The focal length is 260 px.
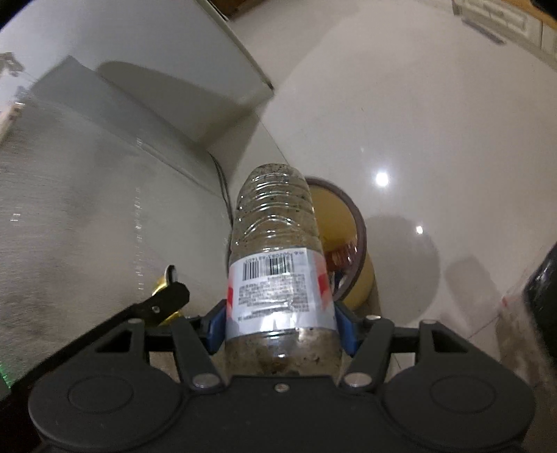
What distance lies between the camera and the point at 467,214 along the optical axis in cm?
51.2

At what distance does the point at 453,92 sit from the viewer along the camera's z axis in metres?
0.604

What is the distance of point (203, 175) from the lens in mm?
808

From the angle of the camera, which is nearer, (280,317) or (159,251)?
(280,317)

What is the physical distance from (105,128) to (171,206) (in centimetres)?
26.7

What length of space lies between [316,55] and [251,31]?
3.104ft

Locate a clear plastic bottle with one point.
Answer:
(274,244)

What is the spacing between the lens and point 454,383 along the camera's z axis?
0.048m

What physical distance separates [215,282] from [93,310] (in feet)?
1.030

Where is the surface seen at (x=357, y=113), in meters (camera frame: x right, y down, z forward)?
(0.241, -0.423, 0.754)

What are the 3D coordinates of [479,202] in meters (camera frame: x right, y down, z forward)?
(0.480, -0.099, 0.502)

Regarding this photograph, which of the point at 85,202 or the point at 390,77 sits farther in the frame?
the point at 390,77

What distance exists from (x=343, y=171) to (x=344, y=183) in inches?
1.52

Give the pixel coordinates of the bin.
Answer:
(342, 223)

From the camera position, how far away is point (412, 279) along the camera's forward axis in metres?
0.538

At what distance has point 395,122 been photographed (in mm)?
679

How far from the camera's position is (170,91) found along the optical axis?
80.1 cm

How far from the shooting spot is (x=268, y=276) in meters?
0.116

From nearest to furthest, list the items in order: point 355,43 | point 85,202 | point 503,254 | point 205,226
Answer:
point 85,202 < point 503,254 < point 205,226 < point 355,43
